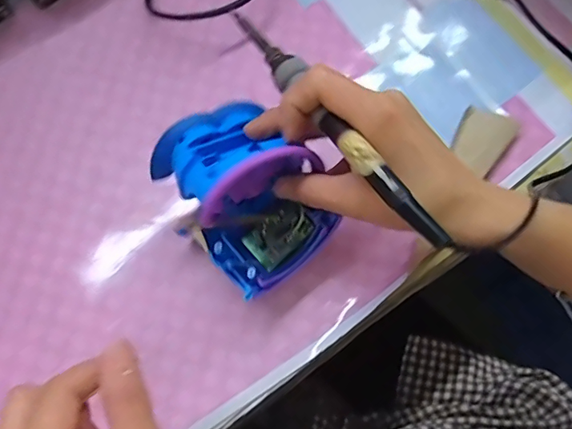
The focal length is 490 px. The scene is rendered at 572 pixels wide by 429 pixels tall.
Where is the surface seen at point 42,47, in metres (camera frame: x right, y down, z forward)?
(-0.203, -0.140, 0.420)

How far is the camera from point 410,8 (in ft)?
1.372

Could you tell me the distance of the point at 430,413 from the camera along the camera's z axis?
0.473 metres

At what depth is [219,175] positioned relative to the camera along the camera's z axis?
0.274 m

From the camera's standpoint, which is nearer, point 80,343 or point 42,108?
point 80,343

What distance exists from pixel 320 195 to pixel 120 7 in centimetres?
26.9

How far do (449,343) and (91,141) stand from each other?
15.47 inches

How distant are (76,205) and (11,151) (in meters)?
0.071

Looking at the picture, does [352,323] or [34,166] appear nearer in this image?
[352,323]

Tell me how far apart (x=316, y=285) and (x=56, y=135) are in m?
0.237

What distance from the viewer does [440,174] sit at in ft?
0.867

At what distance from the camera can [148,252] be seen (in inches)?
14.51

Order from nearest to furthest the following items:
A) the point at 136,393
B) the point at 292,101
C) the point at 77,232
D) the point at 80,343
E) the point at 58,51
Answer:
the point at 136,393, the point at 292,101, the point at 80,343, the point at 77,232, the point at 58,51

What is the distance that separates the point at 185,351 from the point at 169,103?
0.642 feet

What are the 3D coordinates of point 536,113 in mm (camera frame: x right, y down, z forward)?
(203, -82, 393)

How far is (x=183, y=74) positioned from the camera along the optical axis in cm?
40.9

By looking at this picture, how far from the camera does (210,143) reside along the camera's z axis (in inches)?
12.21

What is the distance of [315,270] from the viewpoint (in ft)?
1.175

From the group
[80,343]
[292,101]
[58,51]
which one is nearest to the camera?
[292,101]

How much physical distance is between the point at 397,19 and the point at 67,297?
34.3 centimetres

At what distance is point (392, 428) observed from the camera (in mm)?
477

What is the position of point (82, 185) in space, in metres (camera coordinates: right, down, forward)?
(-0.157, -0.022, 0.387)

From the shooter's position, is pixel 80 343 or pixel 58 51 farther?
pixel 58 51
